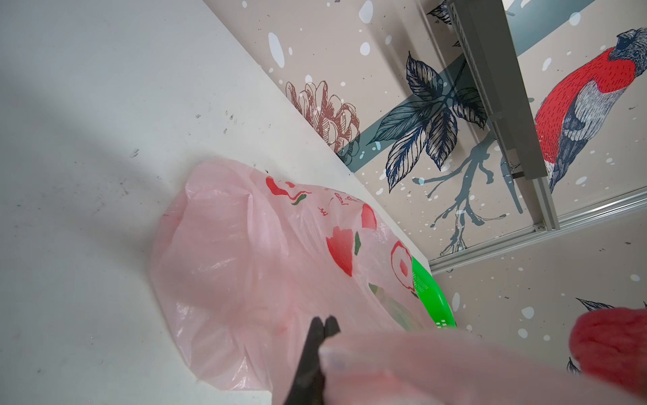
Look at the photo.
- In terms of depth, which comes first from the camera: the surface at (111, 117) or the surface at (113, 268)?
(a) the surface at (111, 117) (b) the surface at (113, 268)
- (b) the surface at (113, 268)
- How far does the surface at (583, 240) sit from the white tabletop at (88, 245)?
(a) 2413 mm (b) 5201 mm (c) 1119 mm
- (c) 1119 mm
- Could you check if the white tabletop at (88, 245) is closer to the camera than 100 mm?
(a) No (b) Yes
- (a) No
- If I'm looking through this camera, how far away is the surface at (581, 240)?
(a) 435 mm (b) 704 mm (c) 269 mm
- (b) 704 mm
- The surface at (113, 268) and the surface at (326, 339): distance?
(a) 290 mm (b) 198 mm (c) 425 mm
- (b) 198 mm
